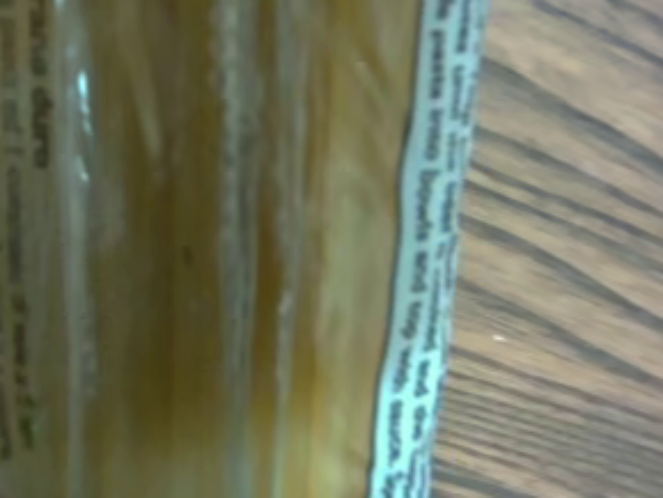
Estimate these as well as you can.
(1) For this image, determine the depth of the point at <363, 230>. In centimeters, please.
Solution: It's roughly 6.8 centimeters from the lens.
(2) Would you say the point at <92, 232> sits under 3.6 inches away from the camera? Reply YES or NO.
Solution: YES
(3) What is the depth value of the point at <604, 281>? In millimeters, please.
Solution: About 133 millimeters from the camera.
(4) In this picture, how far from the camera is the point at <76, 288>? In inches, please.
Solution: Depth: 2.4 inches.
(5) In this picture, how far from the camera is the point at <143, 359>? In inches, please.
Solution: Looks like 2.5 inches.
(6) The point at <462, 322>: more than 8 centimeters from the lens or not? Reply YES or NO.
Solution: YES
